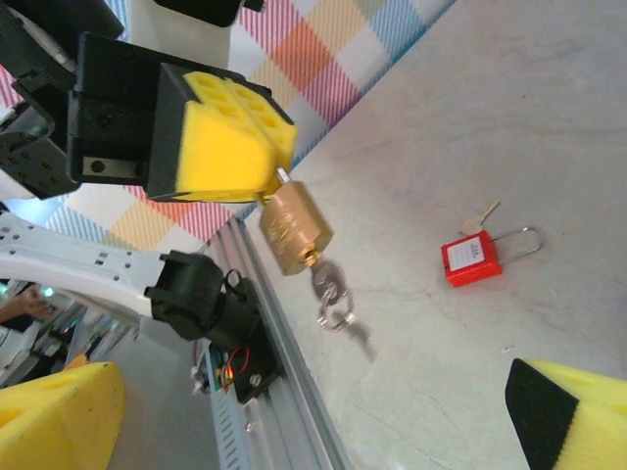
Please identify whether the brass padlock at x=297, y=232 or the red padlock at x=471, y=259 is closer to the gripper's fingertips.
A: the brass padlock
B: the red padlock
A

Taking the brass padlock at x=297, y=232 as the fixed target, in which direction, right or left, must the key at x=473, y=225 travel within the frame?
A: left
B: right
A

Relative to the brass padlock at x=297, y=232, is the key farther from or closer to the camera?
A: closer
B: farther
B

